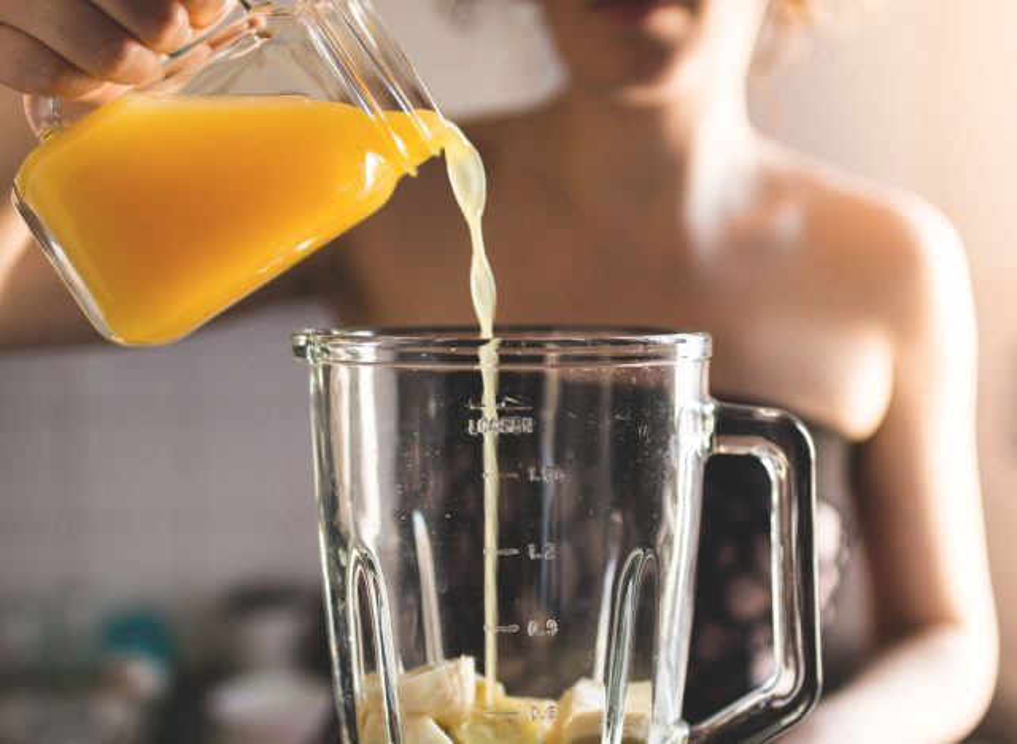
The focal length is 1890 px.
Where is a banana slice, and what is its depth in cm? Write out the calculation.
Location: (431, 692)
Edges: (364, 697), (475, 687)
Size in the image = √((475 - 364)² + (697 - 687)²) = 111 px
Real size ≈ 3.6 cm
Distance = focal length · real size / size in the image = 1890 · 3.6 / 111 = 61.3 cm
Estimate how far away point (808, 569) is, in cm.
64.1
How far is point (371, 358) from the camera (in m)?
0.599
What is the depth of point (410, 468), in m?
0.604
